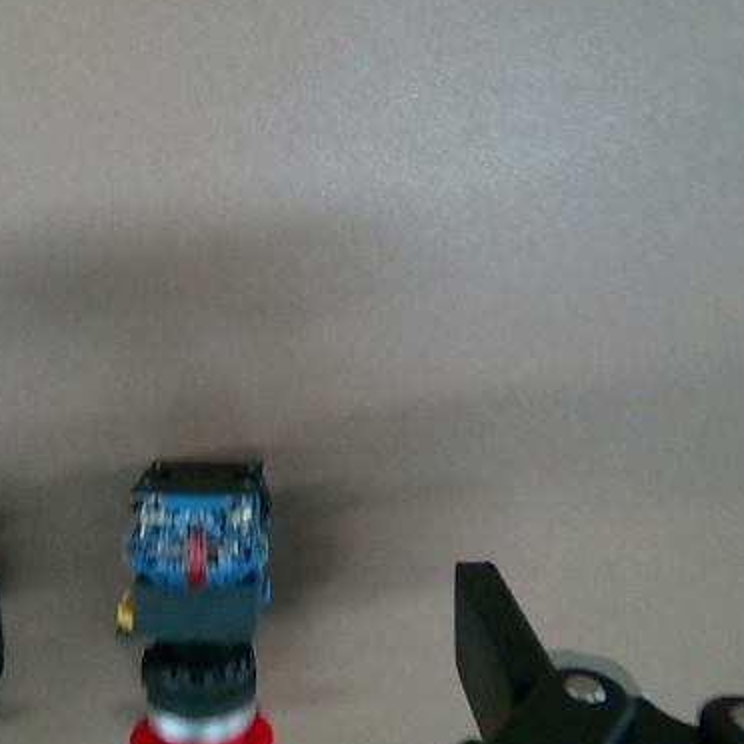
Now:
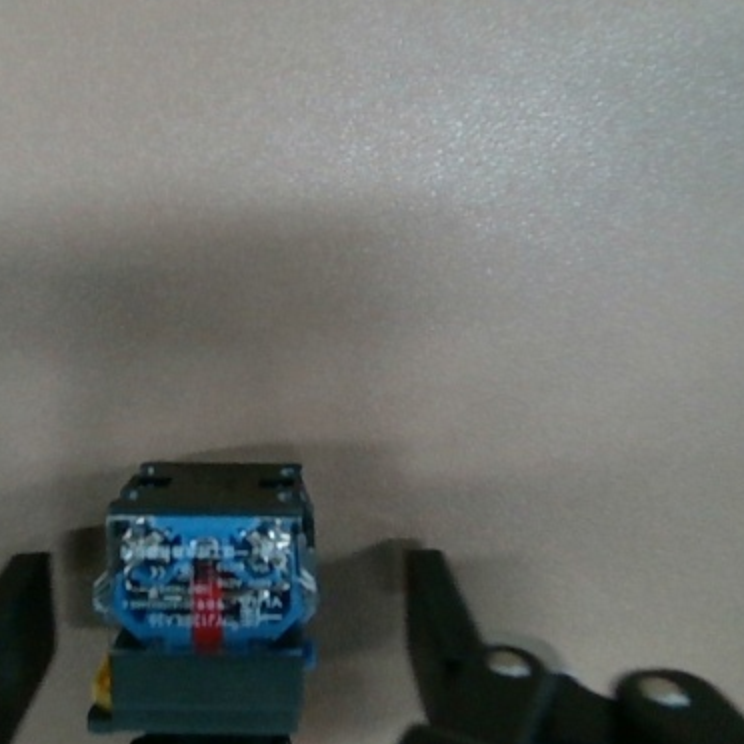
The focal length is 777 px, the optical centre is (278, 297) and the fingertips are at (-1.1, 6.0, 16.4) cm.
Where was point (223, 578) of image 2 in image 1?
[207, 538]
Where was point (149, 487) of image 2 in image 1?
[157, 477]
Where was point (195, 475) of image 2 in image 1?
[187, 470]
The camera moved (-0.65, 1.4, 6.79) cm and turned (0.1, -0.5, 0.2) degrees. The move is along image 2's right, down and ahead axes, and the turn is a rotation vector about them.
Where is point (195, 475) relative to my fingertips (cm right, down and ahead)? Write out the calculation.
In image 1: (187, 470)
Lens distortion: small
Corrected for the turn = (187, 470) rotated by (-0.1, 0.5, -0.2) degrees = (194, 472)
Disparity in y = 472 - 475 = -3 px, too small to triangulate
Estimated depth ≈ 14.9 cm
Right of the camera = (x - centre x) * depth / focal length = (195 - 278) * 14.9 / 777 = -1.6 cm
Down from the camera = (y - centre y) * depth / focal length = (475 - 297) * 14.9 / 777 = 3.4 cm
Offset = (right, down, depth) - fingertips = (-1.6, 3.4, 14.9) - (-1.1, 6.0, 16.4) = (-0.5, -2.6, -1.5) cm
If I closed now, would that point be between the fingertips? no
